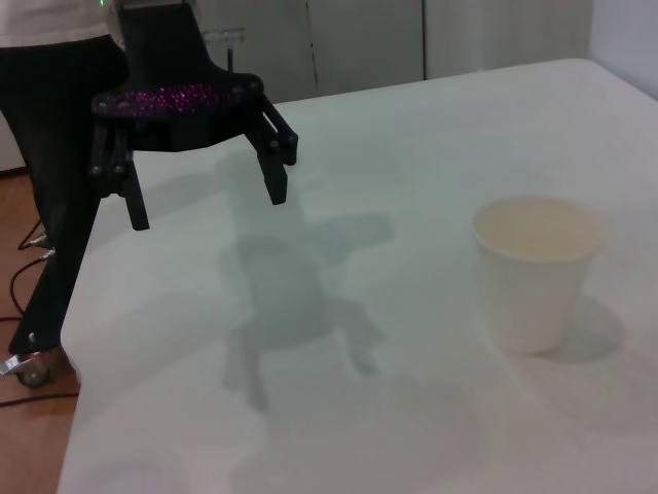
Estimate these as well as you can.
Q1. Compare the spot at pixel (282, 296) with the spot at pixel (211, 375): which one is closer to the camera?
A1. spot at pixel (211, 375)

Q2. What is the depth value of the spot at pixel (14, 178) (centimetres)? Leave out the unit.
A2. 252.5

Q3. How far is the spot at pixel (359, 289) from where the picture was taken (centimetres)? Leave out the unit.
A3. 48.2

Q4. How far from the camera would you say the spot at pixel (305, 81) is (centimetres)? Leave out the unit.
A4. 182.5

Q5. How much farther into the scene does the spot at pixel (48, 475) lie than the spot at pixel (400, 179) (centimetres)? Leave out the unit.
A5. 72.0

